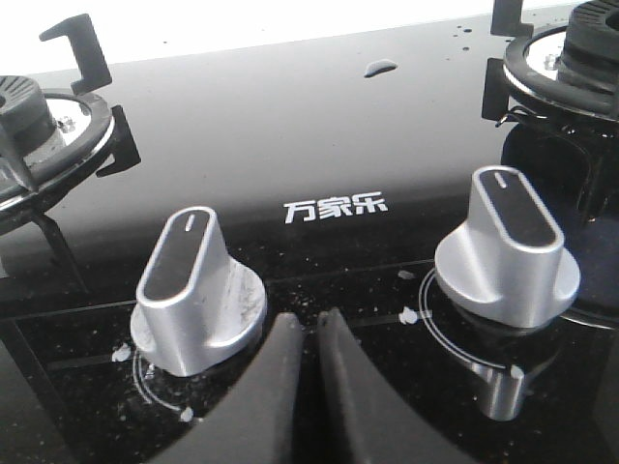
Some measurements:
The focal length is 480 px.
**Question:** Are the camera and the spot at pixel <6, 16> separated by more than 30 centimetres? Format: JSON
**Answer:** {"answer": true}

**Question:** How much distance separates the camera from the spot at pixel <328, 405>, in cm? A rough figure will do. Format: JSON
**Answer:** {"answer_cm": 7}

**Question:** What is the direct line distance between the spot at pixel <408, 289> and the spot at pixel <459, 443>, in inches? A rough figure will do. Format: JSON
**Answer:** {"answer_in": 2}

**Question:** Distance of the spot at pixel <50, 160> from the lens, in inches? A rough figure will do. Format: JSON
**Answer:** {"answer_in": 10}

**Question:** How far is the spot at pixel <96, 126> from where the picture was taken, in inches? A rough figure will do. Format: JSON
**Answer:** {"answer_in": 12}

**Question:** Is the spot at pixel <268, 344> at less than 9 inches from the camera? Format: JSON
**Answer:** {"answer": true}

